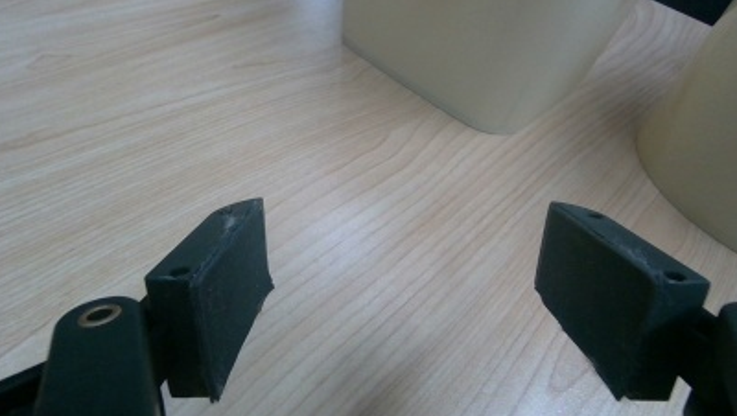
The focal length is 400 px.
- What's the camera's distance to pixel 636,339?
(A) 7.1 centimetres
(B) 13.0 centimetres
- A
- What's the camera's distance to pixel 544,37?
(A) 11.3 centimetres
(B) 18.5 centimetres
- B
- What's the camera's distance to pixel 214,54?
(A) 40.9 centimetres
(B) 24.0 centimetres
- B
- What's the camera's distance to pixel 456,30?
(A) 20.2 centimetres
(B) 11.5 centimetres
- A
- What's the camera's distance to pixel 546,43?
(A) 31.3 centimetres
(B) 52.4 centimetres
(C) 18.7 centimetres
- C
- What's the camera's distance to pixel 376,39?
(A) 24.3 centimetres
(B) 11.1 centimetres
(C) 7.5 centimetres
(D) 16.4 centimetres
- A
